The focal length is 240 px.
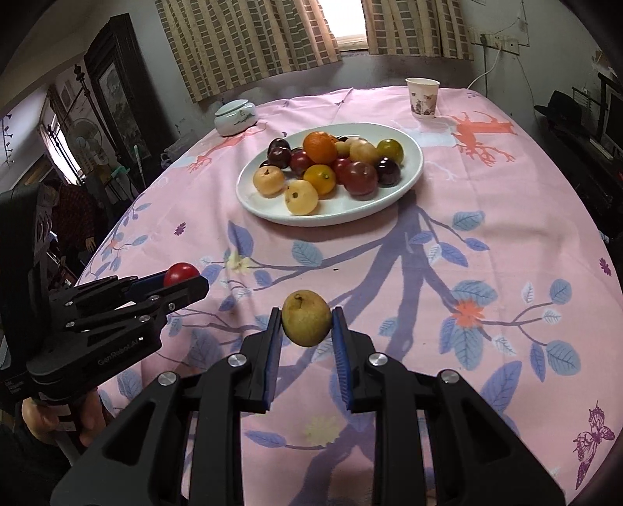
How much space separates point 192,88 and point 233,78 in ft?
0.94

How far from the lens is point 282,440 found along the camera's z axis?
0.410 feet

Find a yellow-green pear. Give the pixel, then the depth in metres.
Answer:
(307, 323), 0.106 metres

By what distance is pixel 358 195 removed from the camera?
262 mm

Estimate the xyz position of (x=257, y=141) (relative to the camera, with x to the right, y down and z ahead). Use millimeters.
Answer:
(-118, -260, 503)

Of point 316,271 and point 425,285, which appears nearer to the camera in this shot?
point 425,285

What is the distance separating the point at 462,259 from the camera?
188 mm

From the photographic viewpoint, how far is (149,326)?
0.328ft

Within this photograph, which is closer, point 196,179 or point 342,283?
point 342,283

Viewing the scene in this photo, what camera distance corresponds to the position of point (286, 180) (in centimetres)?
33.7

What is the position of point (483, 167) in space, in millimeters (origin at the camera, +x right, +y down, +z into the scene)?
(247, -123, 255)

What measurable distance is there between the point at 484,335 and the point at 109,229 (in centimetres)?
229.6

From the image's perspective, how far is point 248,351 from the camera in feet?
0.28

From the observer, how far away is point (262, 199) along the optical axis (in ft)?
1.03

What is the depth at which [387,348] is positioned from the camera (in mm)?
161

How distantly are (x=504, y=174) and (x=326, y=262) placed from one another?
27.8 centimetres

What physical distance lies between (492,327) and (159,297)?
9.38 inches

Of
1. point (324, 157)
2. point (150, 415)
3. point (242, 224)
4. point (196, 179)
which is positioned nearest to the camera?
point (150, 415)
